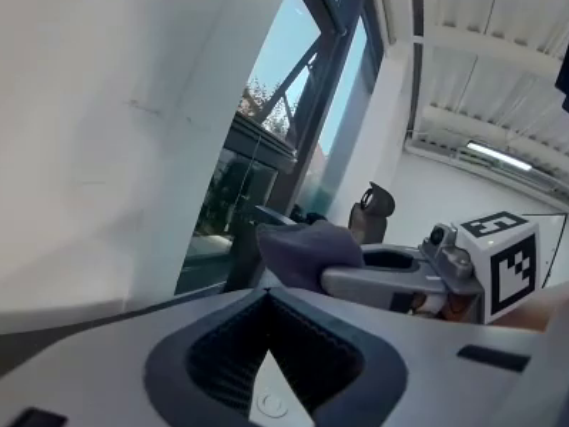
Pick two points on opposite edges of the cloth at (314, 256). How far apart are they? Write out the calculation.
Physical size: about 8.9 cm
Edges: (263, 262), (363, 252)
Size in pixels = sqrt((363 - 263)^2 + (262 - 252)^2) = 100 px
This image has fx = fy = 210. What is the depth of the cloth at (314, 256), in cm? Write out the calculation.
Depth = focal length * physical size / size in pixels = 210 * 8.9 / 100 = 18.7 cm
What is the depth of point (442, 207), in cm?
359.1
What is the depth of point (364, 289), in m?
0.15
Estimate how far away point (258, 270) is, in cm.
35.2
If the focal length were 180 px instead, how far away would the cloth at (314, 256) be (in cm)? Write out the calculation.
Depth = focal length * physical size / size in pixels = 180 * 8.9 / 100 = 16.0 cm
